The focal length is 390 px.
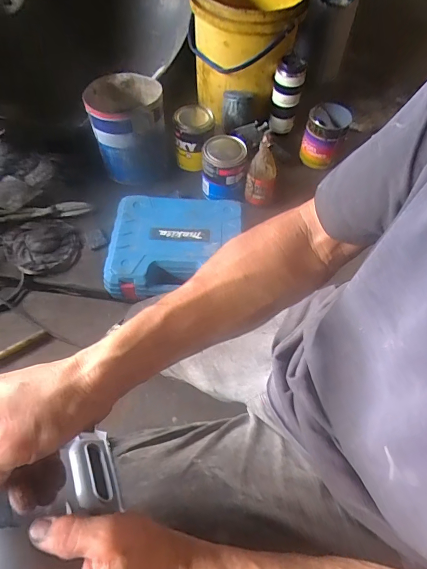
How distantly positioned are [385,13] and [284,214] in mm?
1098

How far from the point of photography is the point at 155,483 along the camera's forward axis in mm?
348

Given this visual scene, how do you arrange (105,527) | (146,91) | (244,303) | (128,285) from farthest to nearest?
(146,91) → (128,285) → (244,303) → (105,527)

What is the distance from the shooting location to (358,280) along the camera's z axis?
32.4cm

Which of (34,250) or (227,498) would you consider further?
(34,250)

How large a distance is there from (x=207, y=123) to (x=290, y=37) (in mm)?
268

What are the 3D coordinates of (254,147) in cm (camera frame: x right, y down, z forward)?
(10.2, -34.3, 97.6)

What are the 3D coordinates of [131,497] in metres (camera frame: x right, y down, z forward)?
(-0.071, 0.184, 0.337)

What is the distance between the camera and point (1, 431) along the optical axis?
9.45 inches

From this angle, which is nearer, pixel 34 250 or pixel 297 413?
pixel 297 413

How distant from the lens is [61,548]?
0.26m

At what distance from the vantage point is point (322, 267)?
1.150 ft

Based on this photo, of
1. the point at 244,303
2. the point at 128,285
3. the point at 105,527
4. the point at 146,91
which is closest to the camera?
the point at 105,527

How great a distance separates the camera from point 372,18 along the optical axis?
1083mm

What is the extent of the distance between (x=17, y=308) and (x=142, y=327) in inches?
22.96

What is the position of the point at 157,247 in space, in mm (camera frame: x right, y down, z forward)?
(-112, -74, 777)

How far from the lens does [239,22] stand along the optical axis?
0.84 m

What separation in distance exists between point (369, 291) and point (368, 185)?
0.275ft

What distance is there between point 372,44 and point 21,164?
1032mm

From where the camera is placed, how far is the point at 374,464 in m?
0.31

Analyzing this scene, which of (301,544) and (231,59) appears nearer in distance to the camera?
(301,544)

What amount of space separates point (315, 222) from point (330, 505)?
25.4 cm

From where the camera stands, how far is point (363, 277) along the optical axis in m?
0.32
